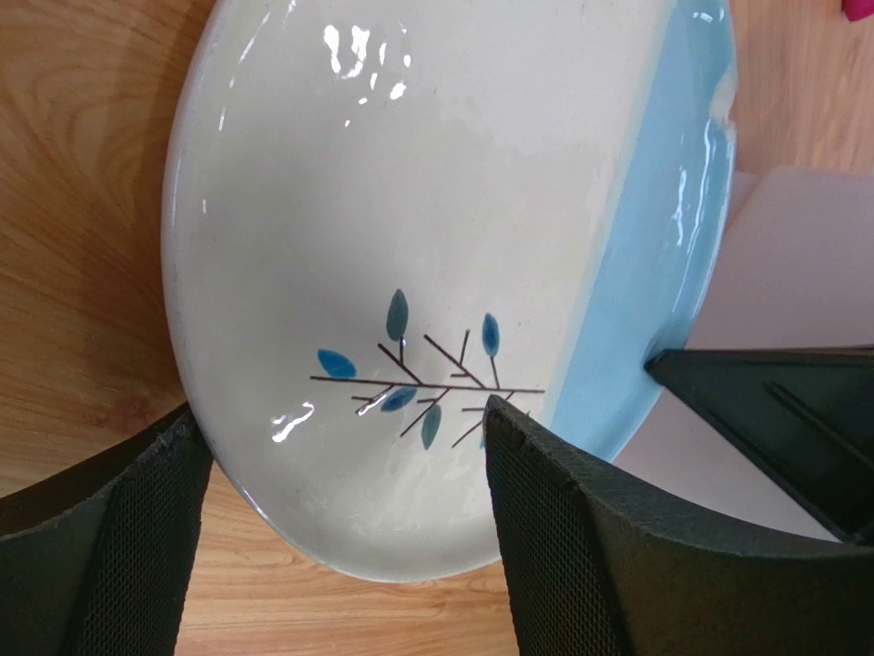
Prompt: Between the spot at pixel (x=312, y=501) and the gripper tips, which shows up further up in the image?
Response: the gripper tips

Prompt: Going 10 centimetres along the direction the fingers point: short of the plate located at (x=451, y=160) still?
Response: no

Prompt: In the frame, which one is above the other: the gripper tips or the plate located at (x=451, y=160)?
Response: the plate located at (x=451, y=160)

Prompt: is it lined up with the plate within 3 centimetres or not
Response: no

